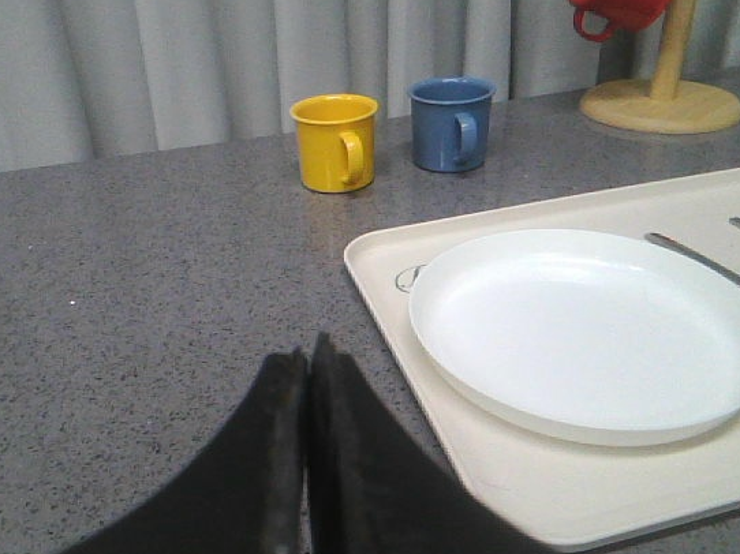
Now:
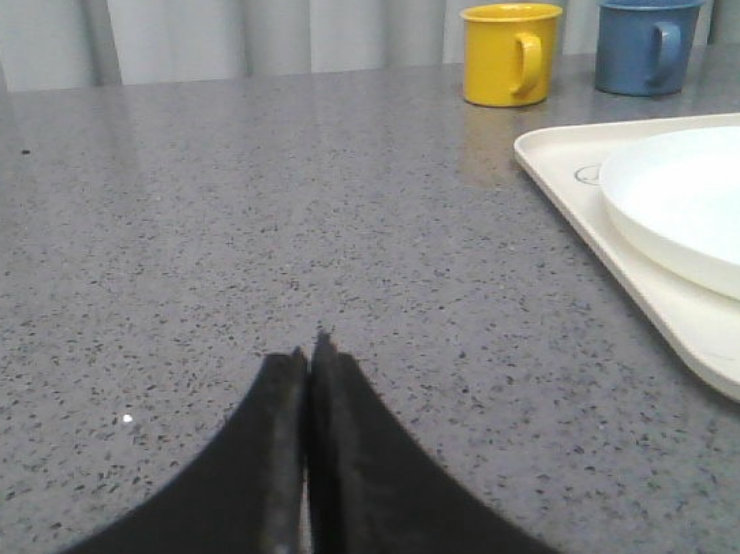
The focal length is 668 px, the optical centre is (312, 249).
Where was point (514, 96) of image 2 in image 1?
[344, 184]
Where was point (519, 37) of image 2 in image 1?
[342, 137]
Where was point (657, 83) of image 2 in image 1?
[463, 163]
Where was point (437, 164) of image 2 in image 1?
[279, 273]
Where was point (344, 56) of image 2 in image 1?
[190, 134]
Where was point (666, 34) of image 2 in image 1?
[465, 126]
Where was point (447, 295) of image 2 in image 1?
hidden
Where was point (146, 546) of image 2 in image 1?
on the gripper
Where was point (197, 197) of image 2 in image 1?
[56, 337]
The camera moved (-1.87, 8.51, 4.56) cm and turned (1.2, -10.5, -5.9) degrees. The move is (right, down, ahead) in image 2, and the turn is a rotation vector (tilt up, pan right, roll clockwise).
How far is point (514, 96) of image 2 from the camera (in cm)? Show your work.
In image 1: (344, 184)
Lens distortion: small
Corrected for the turn = (344, 184) rotated by (-1.2, 10.5, 5.9) degrees = (475, 207)
Parallax in y = 207 - 96 = 111 px
Pixels from centre = 207 - 249 = -42 px
Depth = (focal length * move down - pixels from centre * move ahead) / parallax = (668 * 8.51 - (-42) * 4.56) / 111 = (5684.68 - (-191.52)) / 111 = 5876.2 / 111 = 52.9 cm
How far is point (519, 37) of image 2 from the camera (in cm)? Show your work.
In image 1: (342, 137)
Lens distortion: small
Corrected for the turn = (342, 137) rotated by (-1.2, 10.5, 5.9) degrees = (478, 159)
Parallax in y = 159 - 37 = 122 px
Pixels from centre = 159 - 249 = -90 px
Depth = (focal length * move down - pixels from centre * move ahead) / parallax = (668 * 8.51 - (-90) * 4.56) / 122 = (5684.68 - (-410.4)) / 122 = 6095.08 / 122 = 50.0 cm
